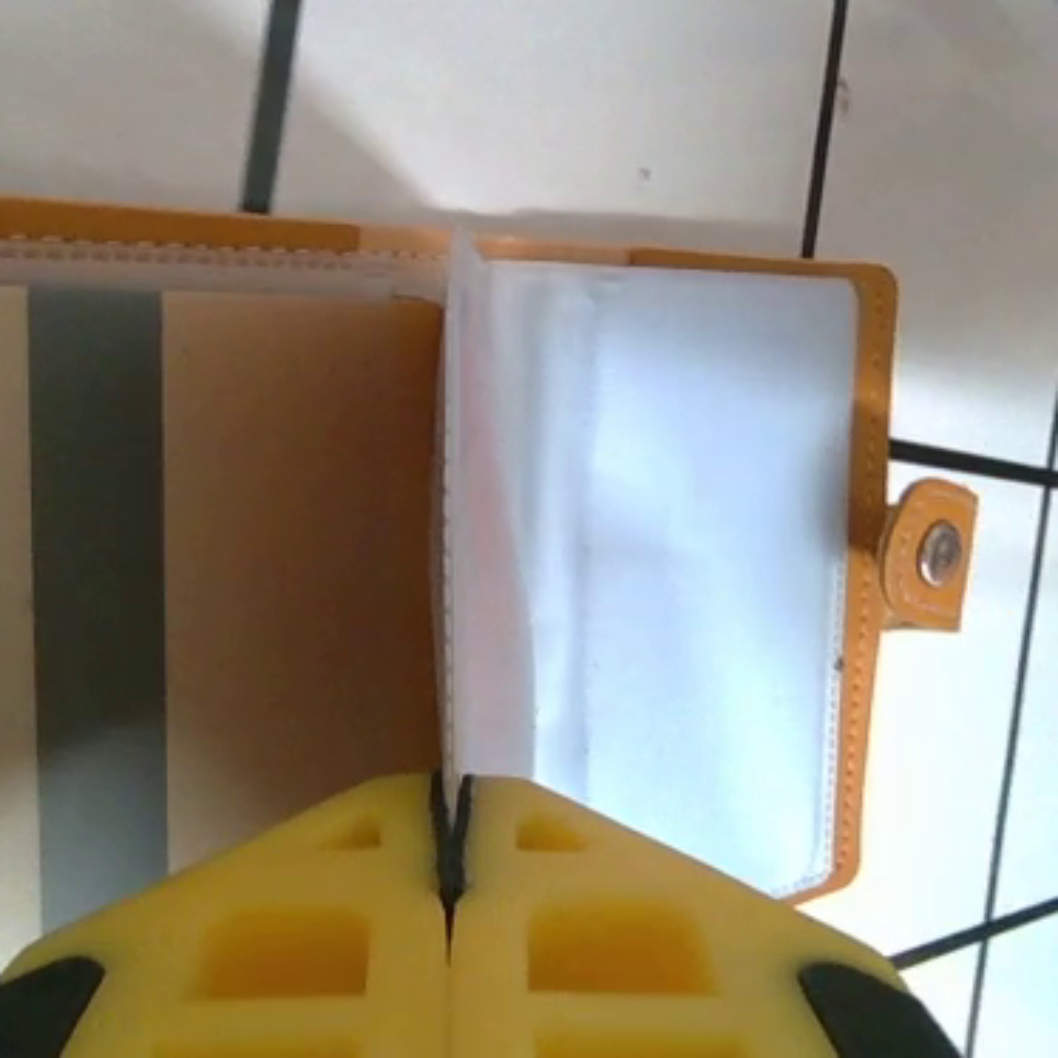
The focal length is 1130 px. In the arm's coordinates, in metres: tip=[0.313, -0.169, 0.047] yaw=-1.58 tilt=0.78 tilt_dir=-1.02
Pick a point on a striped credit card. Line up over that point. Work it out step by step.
Striped credit card: pixel (100, 594)
Where the gripper would land: (273, 744)
Offset right in the picture ≈ -0.018 m
Offset up in the picture ≈ 0.019 m
Picture right, in the arm's axes = (cos(yaw), sin(yaw)) = (cos(-1.58), sin(-1.58)) = (-0.009, -1.000)
Picture up, in the arm's axes = (-sin(yaw), cos(yaw)) = (1.000, -0.009)
Move = offset right × picture right + offset up × picture up = -0.018 × (-0.009, -1.000) + 0.019 × (1.000, -0.009) = (0.019, 0.018) m
Goal = tip + move = (0.313, -0.169) + (0.019, 0.018) = (0.332, -0.151) m
Distance to move = √(0.019² + 0.018²) = 0.026 m
Lined up before moving (within 0.02 m)? 0.026 ≥ 0.02, so no
